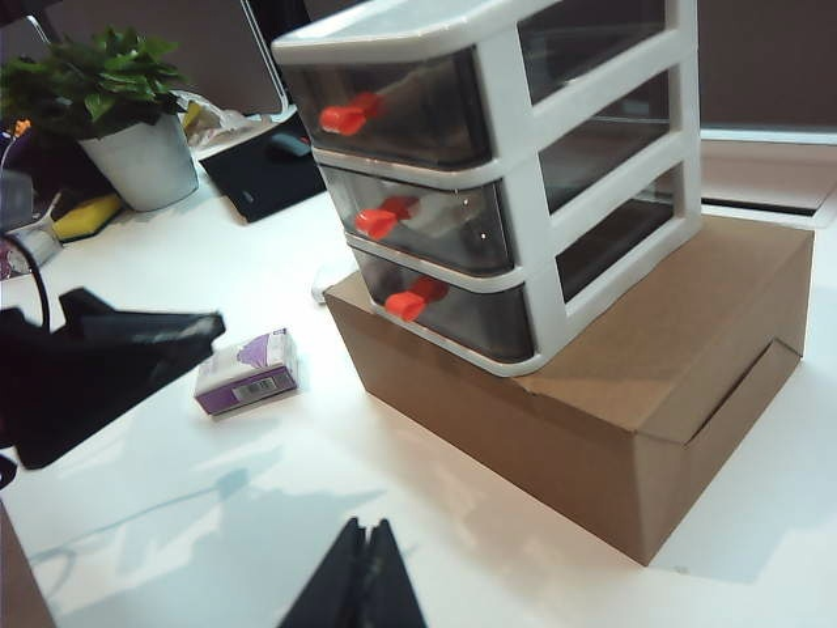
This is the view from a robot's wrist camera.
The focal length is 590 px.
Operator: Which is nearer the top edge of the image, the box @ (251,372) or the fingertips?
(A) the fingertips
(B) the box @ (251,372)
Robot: (B) the box @ (251,372)
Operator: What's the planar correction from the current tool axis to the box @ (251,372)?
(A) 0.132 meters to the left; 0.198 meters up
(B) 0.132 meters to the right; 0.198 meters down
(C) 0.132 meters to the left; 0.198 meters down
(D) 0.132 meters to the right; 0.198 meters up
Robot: (C) 0.132 meters to the left; 0.198 meters down
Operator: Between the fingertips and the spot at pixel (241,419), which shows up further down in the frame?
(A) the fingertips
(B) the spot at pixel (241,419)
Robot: (A) the fingertips
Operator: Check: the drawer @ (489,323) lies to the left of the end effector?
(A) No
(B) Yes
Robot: (A) No
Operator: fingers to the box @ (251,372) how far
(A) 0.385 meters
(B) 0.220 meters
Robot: (A) 0.385 meters
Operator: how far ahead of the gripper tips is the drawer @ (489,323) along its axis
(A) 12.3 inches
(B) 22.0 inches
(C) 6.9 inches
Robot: (C) 6.9 inches
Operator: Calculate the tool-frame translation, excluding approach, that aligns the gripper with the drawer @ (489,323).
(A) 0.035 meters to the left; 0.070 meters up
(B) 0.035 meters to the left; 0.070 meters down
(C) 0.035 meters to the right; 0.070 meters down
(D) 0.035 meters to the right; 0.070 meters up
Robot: (C) 0.035 meters to the right; 0.070 meters down
